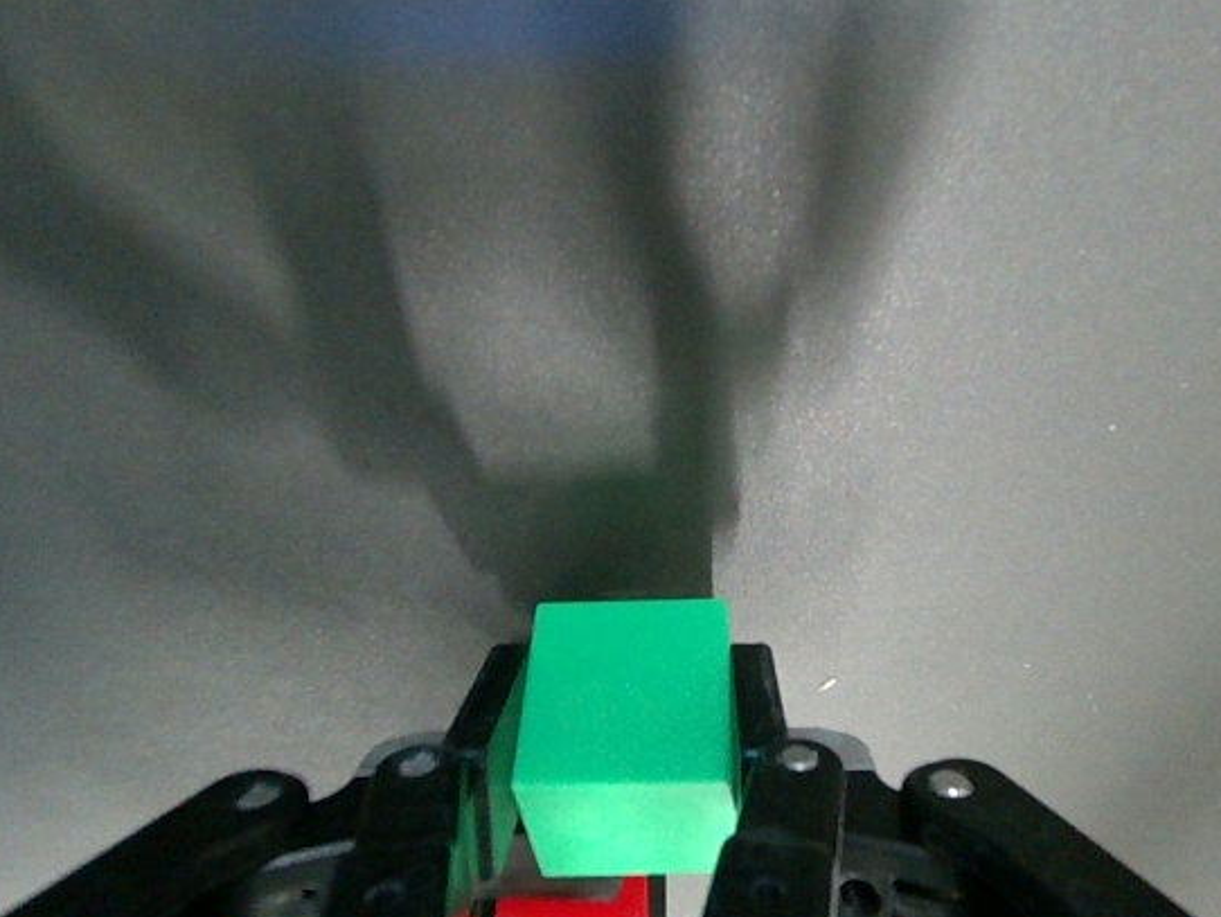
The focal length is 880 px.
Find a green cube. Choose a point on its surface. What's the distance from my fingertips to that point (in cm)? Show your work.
Where the fingertips would meet: at (632, 731), depth ≈ 16.4 cm
Green cube: at (622, 785), depth ≈ 12.5 cm
Forward = object depth - fingertip depth = 12.5 - 16.4 = -3.9 cm
Right of the fingertips ≈ 0.1 cm
Down from the fingertips ≈ -0.7 cm
Straight-line distance = sqrt(forward^2 + right^2 + down^2) = sqrt((-3.9)^2 + 0.1^2 + (-0.7)^2) = 4.0 cm
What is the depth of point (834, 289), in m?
0.13
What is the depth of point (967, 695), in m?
0.21
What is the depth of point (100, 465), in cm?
14.9
